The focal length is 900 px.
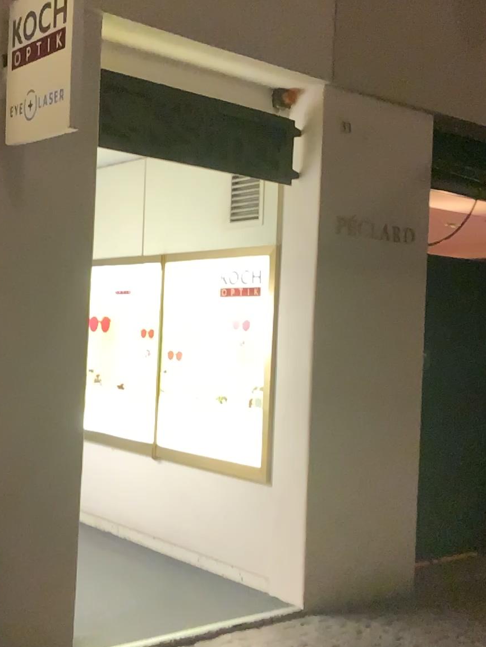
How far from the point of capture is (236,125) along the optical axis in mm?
4948

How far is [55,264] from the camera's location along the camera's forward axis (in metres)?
4.13

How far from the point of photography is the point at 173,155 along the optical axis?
15.7 ft

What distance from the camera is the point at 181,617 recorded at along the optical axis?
4.80m

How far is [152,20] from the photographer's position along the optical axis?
4385 mm

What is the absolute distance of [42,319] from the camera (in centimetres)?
410

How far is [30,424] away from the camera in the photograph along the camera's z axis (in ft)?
13.4

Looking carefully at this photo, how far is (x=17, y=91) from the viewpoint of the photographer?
3590 mm
